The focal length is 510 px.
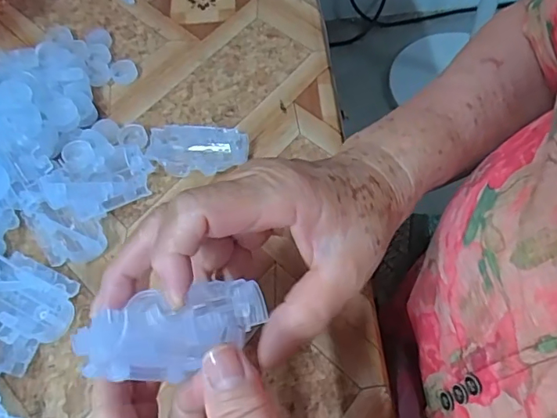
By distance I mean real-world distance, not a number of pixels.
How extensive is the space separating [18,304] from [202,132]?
16.1 cm

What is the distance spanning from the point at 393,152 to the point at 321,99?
129 mm

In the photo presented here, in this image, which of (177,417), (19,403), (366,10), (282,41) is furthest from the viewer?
(366,10)

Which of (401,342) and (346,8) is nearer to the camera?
(401,342)

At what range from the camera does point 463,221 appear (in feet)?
0.95

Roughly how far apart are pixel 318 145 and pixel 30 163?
0.19m

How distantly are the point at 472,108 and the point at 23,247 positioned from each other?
30.3 centimetres

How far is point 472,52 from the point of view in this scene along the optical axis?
1.120ft

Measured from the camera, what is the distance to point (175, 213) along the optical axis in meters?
0.20

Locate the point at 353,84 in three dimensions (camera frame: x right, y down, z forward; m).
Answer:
(0.244, -0.403, 1.646)

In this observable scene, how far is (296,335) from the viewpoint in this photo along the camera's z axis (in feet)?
0.73

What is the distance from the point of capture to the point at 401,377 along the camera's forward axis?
0.36m

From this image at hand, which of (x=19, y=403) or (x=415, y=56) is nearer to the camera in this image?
(x=19, y=403)

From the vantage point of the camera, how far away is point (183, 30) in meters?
0.45

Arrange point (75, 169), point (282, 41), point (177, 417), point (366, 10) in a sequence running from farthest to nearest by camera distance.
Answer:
point (366, 10)
point (282, 41)
point (75, 169)
point (177, 417)

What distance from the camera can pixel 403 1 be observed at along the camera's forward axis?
1.63 meters

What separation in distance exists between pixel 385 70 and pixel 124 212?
146.1 cm

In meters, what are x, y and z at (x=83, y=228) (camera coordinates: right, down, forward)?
(-0.124, 0.012, 0.330)

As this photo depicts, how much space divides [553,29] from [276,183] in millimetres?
198

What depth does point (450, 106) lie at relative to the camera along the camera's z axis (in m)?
0.31

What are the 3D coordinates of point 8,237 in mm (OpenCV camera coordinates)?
(-179, 19, 347)

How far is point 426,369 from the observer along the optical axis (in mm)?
325

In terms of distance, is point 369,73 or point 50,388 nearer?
point 50,388
